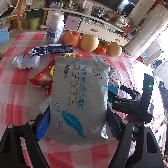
(1) Roughly how far is the red snack wrapper at (42, 80) from the white cabinet at (94, 29) in the actual scene in inches? Format: JSON
Solution: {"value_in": 53.6}
(2) Roughly how far is point (30, 30) from the red apple at (71, 38) in the actual scene in inches? Format: JSON
Solution: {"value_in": 51.8}
(3) Roughly how far is the crushed small white bottle at (27, 61) from the flattened dark blue carton at (52, 49) in the actual scene in inches? Format: JSON
Solution: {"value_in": 3.4}
(4) Roughly how far is point (45, 147) from point (97, 120) in the actual scene in inches? Format: JSON
Solution: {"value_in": 5.7}
(5) Roughly how far is point (78, 36) from point (57, 95) in the actual scene in inches? Format: JSON
Solution: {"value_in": 10.1}
(6) Roughly how far is point (116, 116) from point (66, 101) in the actual scene in inches? Format: JSON
Solution: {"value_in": 2.6}
